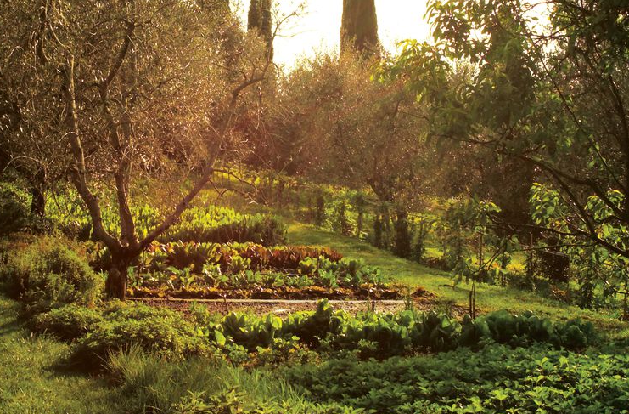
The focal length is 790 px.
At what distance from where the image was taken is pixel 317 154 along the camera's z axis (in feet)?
102

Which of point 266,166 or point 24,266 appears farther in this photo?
point 266,166

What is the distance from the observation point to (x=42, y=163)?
11184mm

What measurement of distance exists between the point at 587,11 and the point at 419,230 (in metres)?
19.7

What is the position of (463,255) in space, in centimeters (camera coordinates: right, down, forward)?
(167, 54, 937)

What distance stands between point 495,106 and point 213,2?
35.2ft

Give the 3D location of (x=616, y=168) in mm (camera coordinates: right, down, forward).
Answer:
(3764, -497, 10612)

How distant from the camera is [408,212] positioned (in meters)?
25.8

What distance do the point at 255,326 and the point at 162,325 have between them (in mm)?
1831

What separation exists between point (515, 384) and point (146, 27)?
26.6ft

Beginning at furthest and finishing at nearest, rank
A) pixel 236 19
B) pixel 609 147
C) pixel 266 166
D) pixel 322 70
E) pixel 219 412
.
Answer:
1. pixel 322 70
2. pixel 266 166
3. pixel 236 19
4. pixel 609 147
5. pixel 219 412

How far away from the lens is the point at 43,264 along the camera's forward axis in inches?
476

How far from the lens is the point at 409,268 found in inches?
817

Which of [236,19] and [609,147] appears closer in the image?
[609,147]

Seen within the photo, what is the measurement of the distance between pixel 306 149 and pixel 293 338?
21.2m

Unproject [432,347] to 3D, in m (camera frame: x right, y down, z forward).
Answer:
(1.55, 1.87, 11.05)

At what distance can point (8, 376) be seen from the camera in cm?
793

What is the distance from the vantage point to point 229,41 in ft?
64.8

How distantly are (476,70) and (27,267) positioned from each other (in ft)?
24.6

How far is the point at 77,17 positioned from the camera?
12860 mm

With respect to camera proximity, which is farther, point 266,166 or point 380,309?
point 266,166

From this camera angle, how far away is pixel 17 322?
1005 cm

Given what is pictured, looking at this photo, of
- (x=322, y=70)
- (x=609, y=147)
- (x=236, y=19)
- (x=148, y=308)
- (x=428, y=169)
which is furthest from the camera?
(x=322, y=70)
